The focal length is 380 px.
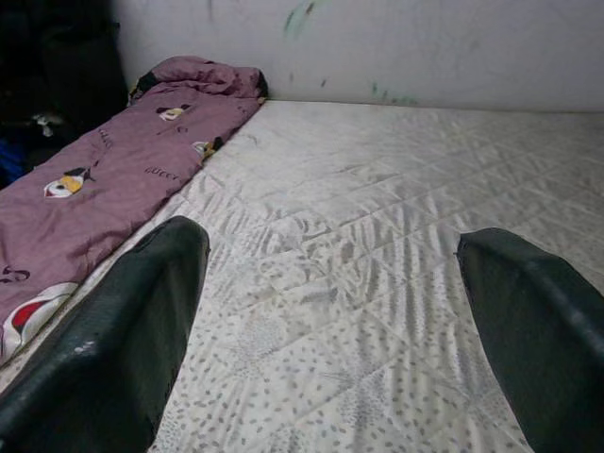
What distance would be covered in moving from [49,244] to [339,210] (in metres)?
0.56

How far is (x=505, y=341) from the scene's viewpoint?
3.22 inches

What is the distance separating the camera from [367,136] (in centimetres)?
113.7

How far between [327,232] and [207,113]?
0.69 meters

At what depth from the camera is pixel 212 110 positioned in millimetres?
1245

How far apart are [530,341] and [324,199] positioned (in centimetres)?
78.2

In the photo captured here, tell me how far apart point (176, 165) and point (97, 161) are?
22.2cm

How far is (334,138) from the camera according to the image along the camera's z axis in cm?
113.5

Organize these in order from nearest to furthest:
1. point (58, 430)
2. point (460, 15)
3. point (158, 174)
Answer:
point (58, 430) → point (158, 174) → point (460, 15)

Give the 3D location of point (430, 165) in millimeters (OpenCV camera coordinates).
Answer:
(329, -144, 979)

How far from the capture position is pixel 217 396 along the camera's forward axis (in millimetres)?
477

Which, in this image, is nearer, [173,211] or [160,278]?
[160,278]

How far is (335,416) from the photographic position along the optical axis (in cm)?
45.3

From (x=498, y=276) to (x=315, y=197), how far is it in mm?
779

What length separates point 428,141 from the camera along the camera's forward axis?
1.10 m

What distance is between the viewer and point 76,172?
0.96 meters

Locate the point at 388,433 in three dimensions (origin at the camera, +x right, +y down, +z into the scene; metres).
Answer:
(0.098, 0.239, 0.435)

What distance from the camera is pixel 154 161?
3.177 feet

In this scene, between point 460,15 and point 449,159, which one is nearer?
point 449,159

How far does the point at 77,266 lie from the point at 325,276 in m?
0.42

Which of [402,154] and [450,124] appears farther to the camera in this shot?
[450,124]

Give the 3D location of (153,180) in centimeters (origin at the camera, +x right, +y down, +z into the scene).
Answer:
(-34.7, -9.7, 89.9)

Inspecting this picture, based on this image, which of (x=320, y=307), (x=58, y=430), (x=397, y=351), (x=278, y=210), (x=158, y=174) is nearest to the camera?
(x=58, y=430)
